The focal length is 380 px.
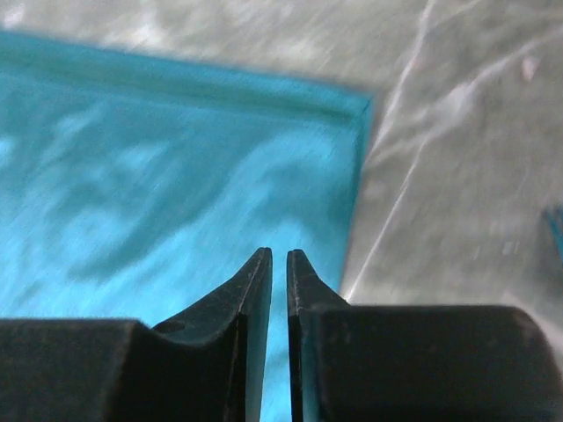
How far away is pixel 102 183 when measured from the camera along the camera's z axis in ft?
0.68

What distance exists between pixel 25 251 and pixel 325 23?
206mm

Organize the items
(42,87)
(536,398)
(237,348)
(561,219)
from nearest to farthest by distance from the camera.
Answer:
(536,398) < (237,348) < (561,219) < (42,87)

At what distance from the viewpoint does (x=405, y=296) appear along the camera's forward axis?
184 millimetres

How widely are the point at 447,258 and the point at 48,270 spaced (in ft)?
0.71

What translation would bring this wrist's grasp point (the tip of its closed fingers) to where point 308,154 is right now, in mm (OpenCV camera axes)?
(14, -46, 36)

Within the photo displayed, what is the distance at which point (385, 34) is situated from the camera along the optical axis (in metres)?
0.17

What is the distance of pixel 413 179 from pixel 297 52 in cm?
8.2

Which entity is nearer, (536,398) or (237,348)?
(536,398)

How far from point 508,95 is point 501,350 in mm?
170

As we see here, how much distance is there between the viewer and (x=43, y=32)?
205 mm

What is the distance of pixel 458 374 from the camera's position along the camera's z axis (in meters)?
0.03

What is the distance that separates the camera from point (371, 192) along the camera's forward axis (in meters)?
0.18

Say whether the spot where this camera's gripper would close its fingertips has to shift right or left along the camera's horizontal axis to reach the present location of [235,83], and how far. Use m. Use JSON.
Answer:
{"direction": "left", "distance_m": 0.022}

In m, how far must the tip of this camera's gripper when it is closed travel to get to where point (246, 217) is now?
0.05

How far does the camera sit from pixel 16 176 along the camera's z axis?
217 millimetres

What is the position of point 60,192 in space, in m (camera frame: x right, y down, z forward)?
(-0.122, -0.010, 0.213)

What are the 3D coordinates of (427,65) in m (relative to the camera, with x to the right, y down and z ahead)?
(0.067, -0.067, 0.171)

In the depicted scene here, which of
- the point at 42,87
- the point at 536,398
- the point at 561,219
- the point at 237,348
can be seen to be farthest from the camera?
the point at 42,87

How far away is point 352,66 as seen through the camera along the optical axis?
177mm

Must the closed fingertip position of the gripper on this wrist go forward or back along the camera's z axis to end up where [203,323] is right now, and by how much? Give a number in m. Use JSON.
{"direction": "back", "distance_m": 0.072}

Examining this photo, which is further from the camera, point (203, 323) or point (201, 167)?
point (201, 167)

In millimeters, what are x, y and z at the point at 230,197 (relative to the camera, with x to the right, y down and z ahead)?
(-26, -7, 195)

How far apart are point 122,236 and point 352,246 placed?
4.83 inches

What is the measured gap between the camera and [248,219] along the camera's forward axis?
19.5 centimetres

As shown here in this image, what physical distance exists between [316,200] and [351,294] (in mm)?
50
